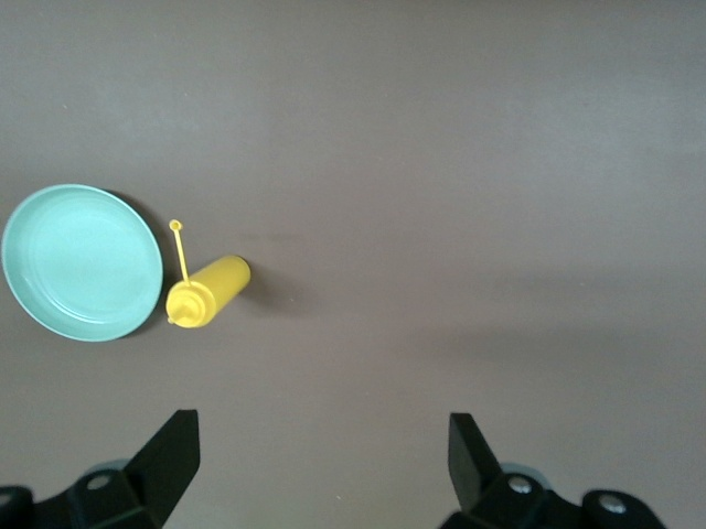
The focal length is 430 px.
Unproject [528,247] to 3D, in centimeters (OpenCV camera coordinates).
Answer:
(21.7, -2.4, 53.4)

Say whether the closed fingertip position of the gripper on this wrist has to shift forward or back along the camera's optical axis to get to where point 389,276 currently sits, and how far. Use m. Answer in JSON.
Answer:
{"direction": "forward", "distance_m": 0.380}

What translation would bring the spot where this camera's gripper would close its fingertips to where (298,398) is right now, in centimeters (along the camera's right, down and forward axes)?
(-6.8, 12.1, 42.0)

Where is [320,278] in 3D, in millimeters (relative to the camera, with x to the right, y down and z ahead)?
(-45, 15, 547)

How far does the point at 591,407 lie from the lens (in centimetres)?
57.7

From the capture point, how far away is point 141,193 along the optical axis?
1.740ft

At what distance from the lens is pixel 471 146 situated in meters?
0.51

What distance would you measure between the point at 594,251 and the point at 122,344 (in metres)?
0.63

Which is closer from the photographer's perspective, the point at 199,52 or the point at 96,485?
the point at 96,485

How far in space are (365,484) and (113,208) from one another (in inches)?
19.85

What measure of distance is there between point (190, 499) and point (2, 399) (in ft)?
0.98

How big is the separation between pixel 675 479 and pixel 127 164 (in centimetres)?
85.2

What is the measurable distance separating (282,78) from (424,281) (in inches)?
11.77

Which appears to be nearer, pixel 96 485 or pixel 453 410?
pixel 96 485

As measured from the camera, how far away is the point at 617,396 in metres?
0.57

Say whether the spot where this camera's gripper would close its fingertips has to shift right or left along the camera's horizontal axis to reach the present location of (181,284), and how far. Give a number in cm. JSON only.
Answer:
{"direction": "left", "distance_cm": 15.7}

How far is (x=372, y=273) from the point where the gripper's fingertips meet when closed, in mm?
385

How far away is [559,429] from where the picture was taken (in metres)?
0.58

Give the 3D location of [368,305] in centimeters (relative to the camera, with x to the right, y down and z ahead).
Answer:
(1.7, 5.1, 55.3)

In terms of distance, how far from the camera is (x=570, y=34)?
48.2 cm

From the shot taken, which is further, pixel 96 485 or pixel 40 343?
pixel 40 343

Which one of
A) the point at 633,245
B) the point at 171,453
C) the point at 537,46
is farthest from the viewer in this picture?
the point at 633,245

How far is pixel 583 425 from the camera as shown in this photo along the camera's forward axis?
0.58 meters

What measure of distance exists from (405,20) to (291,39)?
132 mm

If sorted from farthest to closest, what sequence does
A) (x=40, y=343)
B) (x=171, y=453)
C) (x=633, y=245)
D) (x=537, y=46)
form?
(x=40, y=343) > (x=633, y=245) > (x=537, y=46) > (x=171, y=453)

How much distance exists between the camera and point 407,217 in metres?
0.53

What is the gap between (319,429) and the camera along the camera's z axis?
1.945 ft
